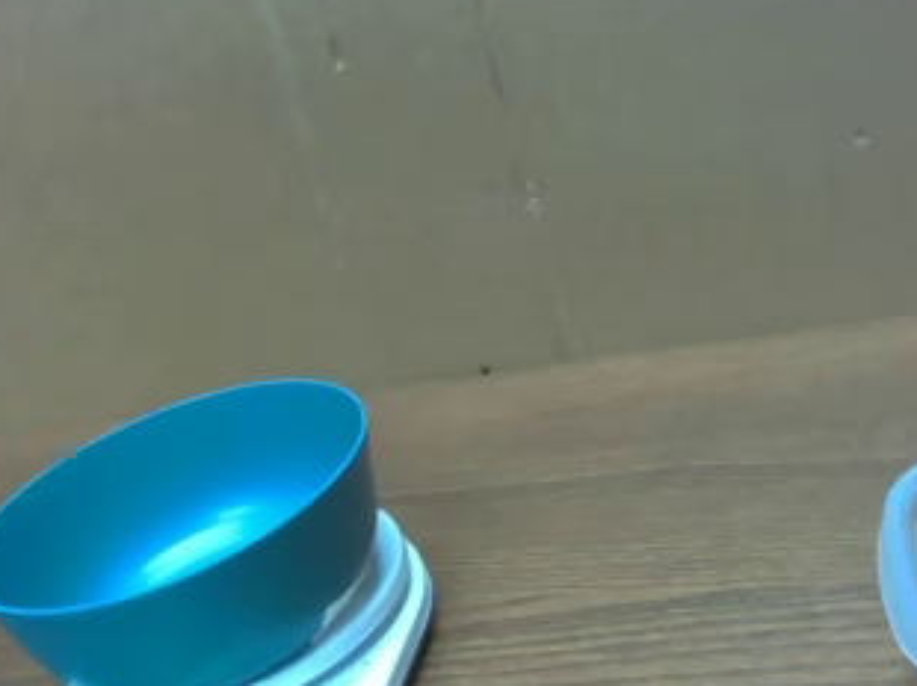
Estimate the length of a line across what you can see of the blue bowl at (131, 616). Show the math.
Real span ≈ 13.7 cm
Edge pixels: (17, 637), (369, 461)
Span in pixels = √((369 - 17)² + (637 - 461)²) = 394 px
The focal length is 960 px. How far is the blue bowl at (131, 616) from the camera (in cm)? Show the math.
Distance from the camera = focal length · real span / span in pixels = 960 · 13.7 / 394 = 33.4 cm
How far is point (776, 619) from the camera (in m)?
0.373
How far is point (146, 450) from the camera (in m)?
0.458
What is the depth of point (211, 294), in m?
0.701
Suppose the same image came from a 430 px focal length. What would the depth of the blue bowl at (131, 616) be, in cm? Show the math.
Distance from the camera = focal length · real span / span in pixels = 430 · 13.7 / 394 = 15.0 cm
